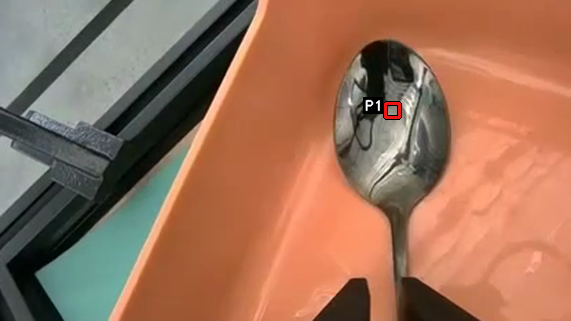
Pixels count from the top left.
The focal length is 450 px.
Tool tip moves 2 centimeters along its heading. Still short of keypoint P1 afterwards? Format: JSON {"estimate": true}
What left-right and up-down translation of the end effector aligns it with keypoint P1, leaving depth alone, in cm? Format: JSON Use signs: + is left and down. {"left_cm": -0.7, "down_cm": -3.9}
